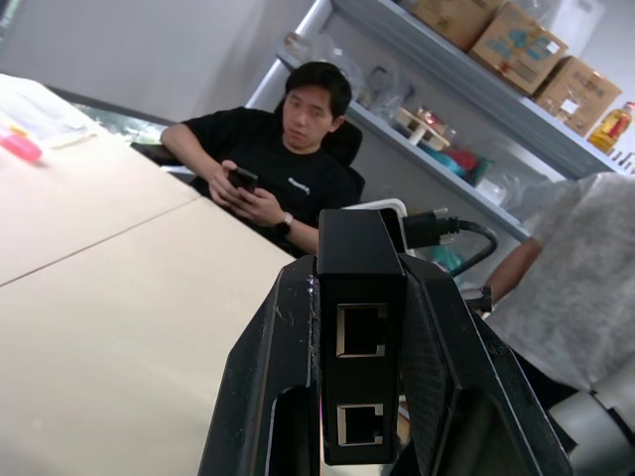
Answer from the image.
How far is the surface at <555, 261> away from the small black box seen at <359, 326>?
Approx. 106.8 centimetres.
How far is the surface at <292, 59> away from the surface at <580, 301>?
Approx. 134.5 centimetres.
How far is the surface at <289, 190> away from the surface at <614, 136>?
Approx. 129.5 centimetres.
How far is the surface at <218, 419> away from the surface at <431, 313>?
Approx. 3.9 centimetres.
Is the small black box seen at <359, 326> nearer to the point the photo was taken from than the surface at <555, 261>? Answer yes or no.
Yes.
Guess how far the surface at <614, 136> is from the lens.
Approx. 148.9 centimetres.
